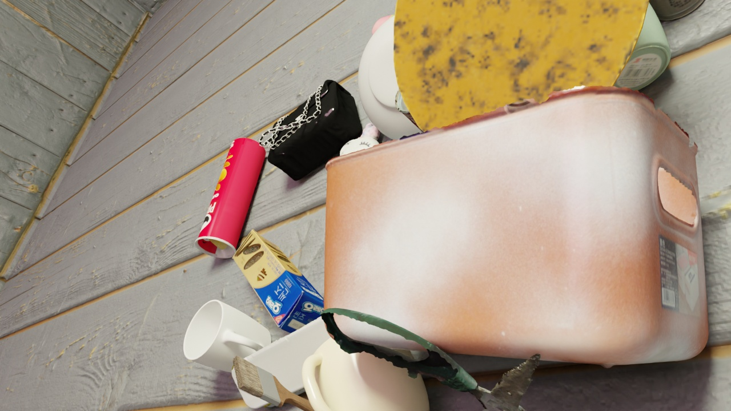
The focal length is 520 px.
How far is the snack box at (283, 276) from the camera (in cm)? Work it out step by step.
Opposite edges: (242, 240), (310, 322)
Actual size parallel to the image plane: about 14.7 cm
Size in the image = sqrt((310 - 242)^2 + (322 - 240)^2) = 107 px
Depth = focal length * actual size / size in the image = 520 * 14.7 / 107 = 71.4 cm
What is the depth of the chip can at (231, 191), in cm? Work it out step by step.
Opposite edges: (253, 140), (212, 256)
Actual size parallel to the image plane: about 22.2 cm
Size in the image = sqrt((253 - 212)^2 + (256 - 140)^2) = 123 px
Depth = focal length * actual size / size in the image = 520 * 22.2 / 123 = 93.9 cm
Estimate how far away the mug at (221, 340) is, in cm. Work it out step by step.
Opposite edges: (200, 307), (268, 344)
Actual size parallel to the image plane: about 10.2 cm
Size in the image = sqrt((268 - 200)^2 + (344 - 307)^2) = 77 px
Depth = focal length * actual size / size in the image = 520 * 10.2 / 77 = 68.9 cm
